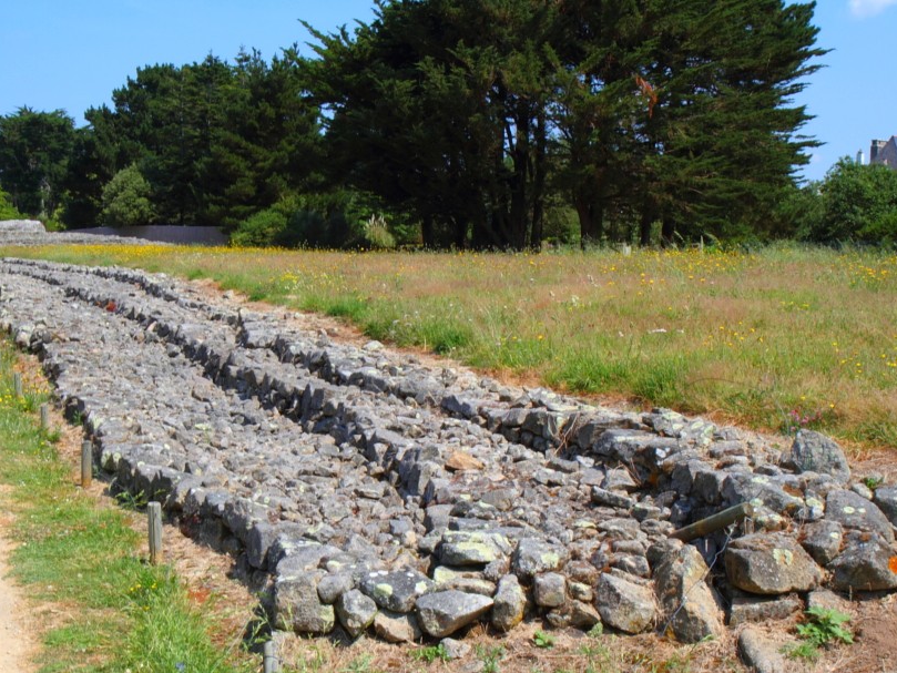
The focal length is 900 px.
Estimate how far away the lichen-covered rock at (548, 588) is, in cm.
492.2
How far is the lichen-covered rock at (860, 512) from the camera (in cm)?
496.9
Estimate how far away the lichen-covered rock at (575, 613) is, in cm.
487.1
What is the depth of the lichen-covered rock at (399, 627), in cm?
491.0
